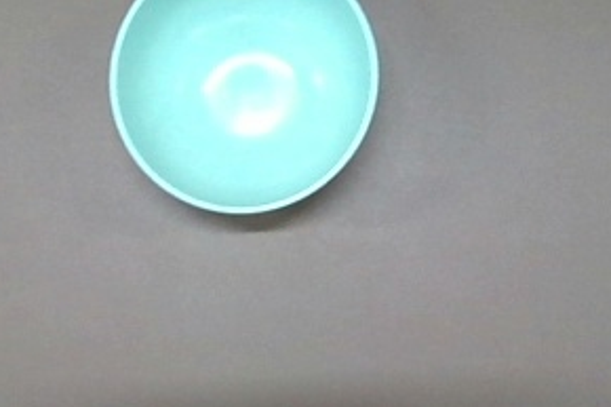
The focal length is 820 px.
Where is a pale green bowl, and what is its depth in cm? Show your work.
Position in the image: (247, 68)
Edges: (110, 78), (378, 78)
Apparent span = 378 - 110 = 268 px
Real span ≈ 13.6 cm
Depth = focal length · real span / apparent span = 820 · 13.6 / 268 = 41.6 cm
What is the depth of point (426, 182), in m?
0.457
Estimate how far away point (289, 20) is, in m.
0.436
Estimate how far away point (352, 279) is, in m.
0.463
